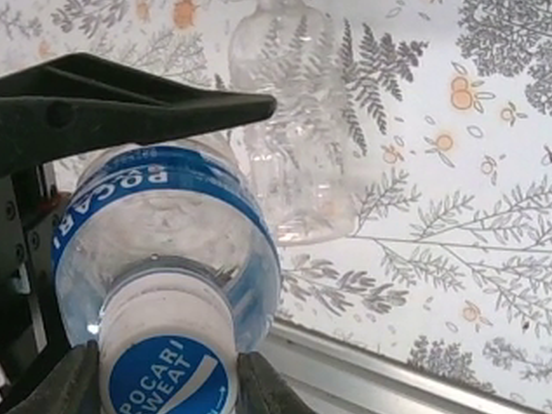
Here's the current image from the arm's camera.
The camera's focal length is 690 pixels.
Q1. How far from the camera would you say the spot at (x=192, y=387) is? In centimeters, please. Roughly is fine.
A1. 13 centimeters

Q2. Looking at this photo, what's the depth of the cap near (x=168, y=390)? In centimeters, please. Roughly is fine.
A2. 13 centimeters

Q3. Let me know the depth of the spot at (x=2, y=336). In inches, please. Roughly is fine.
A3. 9 inches

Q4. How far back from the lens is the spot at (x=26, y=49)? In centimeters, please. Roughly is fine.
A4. 63 centimeters

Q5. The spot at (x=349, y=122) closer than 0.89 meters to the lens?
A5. yes

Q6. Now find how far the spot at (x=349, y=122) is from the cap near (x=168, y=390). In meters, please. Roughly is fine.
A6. 0.31 meters

